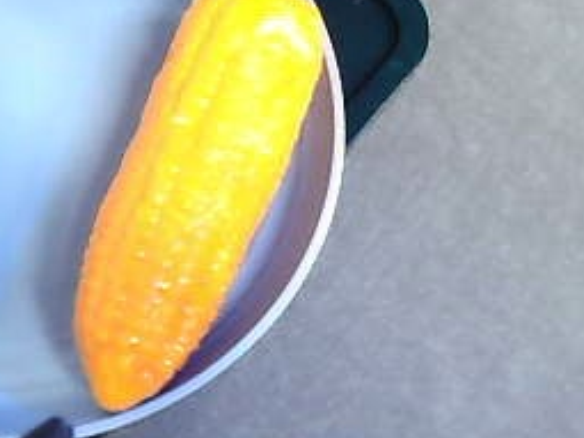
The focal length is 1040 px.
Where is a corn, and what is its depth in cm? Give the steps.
Position in the image: (202, 168)
Edges: (121, 163), (260, 223)
Span in the image = √((260 − 121)² + (223 − 163)²) = 151 px
True span ≈ 4.3 cm
Distance from the camera = focal length × true span / span in the image = 1040 × 4.3 / 151 = 29.6 cm
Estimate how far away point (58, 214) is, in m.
0.325
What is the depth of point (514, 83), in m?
0.398
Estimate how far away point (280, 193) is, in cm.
33.1
